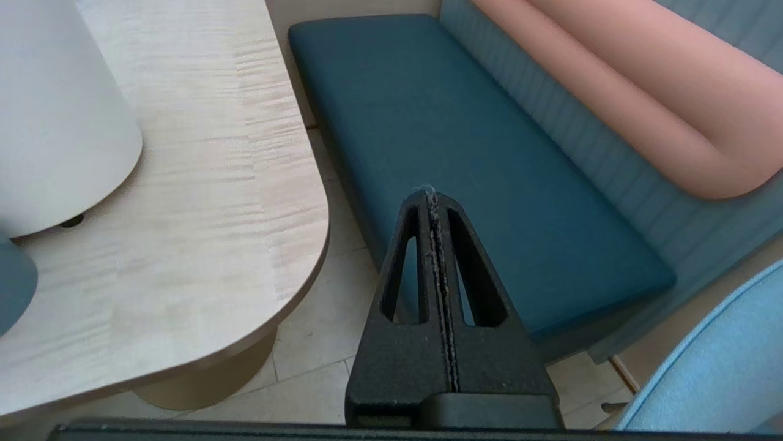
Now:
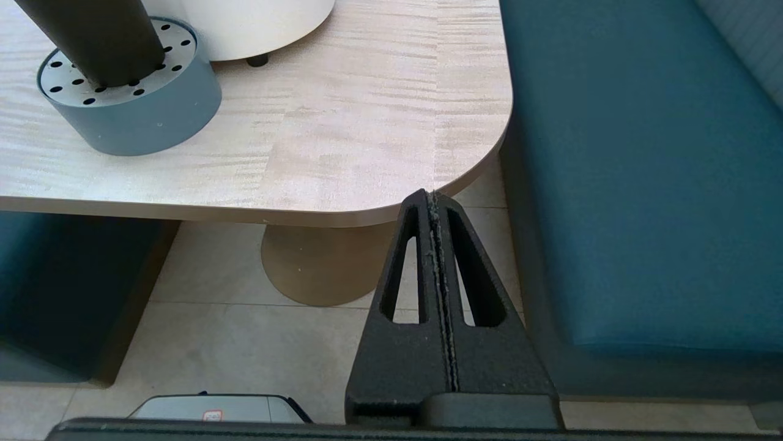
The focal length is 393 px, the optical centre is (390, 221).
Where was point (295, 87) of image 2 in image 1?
[122, 240]
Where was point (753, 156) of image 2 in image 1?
[530, 167]
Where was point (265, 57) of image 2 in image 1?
[81, 216]
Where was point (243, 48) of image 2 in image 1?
[52, 217]
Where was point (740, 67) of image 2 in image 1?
[505, 98]
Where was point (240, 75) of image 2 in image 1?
[54, 241]
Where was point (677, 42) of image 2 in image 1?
[458, 85]
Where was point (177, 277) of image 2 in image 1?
out of view
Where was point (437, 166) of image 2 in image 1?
[277, 286]
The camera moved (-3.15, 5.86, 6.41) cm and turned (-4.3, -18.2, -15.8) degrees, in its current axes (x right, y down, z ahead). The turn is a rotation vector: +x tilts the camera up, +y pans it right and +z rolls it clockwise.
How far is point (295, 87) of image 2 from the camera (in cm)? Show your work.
Match in image 1: (122, 240)
Lens distortion: small
With the camera's turn undone = (122, 240) rotated by (4.3, 18.2, 15.8) degrees = (282, 162)
Disparity in y = 162 − 87 = 75 px
Pixels from centre = 162 − 221 = -59 px
Depth = (focal length × move down − pixels from centre × move ahead) / disparity = (393 × 5.86 − (-59) × 6.41) / 75 = (2302.98 − (-378.19)) / 75 = 2681.17 / 75 = 35.7 cm
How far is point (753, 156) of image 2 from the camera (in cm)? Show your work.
Match in image 1: (530, 167)
Lens distortion: too large to triangulate
Depth ≈ 67.5 cm
